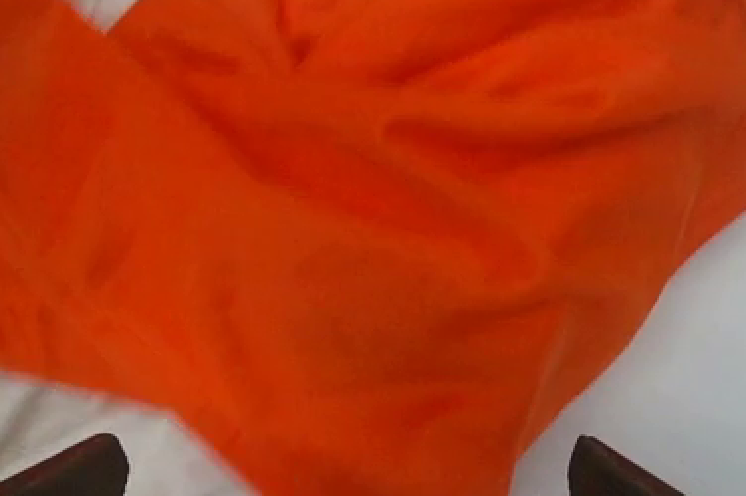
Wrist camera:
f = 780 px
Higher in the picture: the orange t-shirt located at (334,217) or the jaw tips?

the orange t-shirt located at (334,217)

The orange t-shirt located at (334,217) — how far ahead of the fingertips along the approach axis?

about 0.090 meters

